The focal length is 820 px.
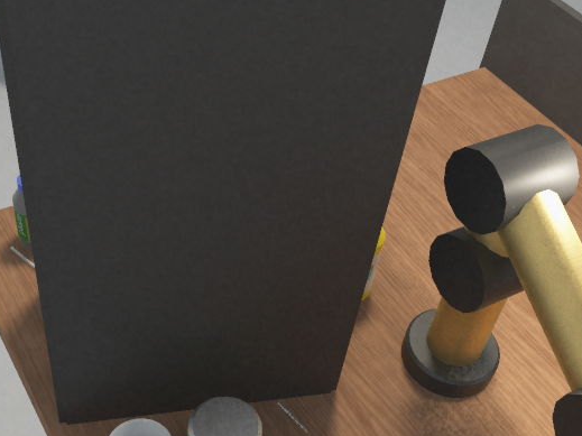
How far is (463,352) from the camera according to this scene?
969 millimetres

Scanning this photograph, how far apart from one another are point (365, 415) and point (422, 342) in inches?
4.67

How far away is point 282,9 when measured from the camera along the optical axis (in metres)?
0.592

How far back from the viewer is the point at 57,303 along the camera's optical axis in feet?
2.498

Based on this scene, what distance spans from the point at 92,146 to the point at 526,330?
0.683 m

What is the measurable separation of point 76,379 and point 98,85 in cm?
37.3

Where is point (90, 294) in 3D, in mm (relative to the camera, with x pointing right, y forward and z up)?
(-188, 762, -71)

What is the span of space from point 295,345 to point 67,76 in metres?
0.420

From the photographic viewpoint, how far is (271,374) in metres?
0.924

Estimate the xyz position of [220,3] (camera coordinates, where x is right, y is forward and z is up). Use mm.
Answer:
(-50, 578, 150)

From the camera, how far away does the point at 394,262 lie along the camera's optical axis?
115.0 centimetres

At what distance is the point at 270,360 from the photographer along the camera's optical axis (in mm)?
903

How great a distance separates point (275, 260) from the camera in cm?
78.5

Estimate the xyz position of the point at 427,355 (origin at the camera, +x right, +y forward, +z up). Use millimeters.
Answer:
(168, 994, -169)

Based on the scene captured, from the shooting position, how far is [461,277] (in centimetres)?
87.8

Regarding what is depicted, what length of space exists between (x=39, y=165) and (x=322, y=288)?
31.8 centimetres

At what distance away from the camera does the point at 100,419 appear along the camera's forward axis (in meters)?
0.914
